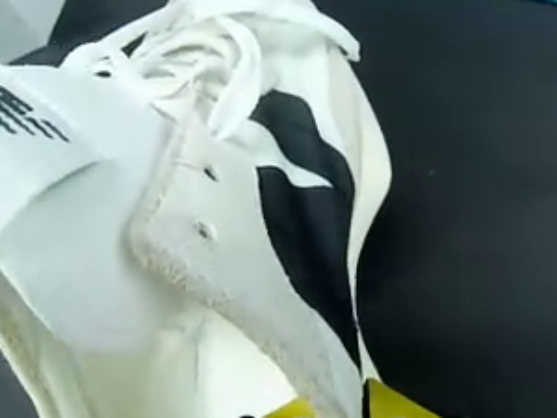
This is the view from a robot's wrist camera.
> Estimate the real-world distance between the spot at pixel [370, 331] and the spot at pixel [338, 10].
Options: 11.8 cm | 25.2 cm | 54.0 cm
25.2 cm
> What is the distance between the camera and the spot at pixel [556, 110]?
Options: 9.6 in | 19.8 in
9.6 in
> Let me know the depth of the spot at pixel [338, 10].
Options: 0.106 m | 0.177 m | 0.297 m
0.297 m
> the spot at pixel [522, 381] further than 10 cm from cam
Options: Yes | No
Yes
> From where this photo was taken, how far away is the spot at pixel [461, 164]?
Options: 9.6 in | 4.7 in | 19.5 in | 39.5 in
9.6 in
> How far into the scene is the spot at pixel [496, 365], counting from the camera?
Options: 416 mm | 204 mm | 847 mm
204 mm
